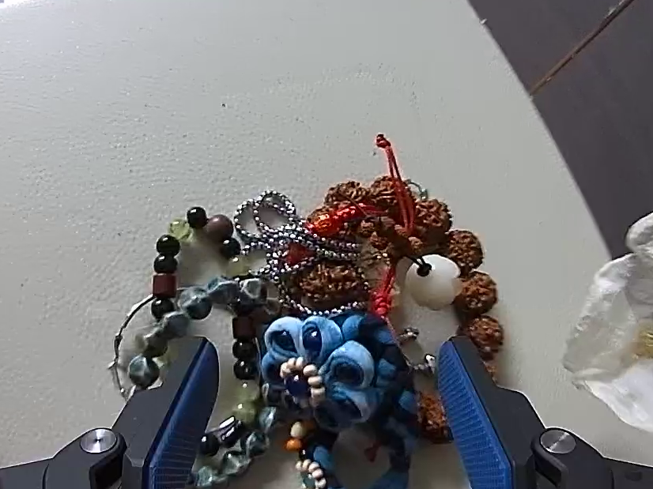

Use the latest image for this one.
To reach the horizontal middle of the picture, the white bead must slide left.
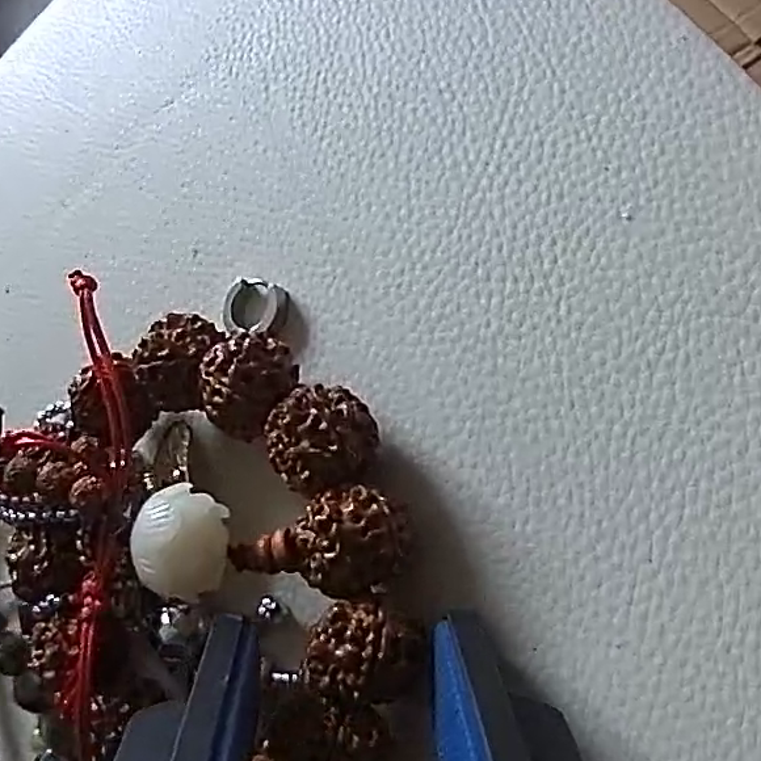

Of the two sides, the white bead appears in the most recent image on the left.
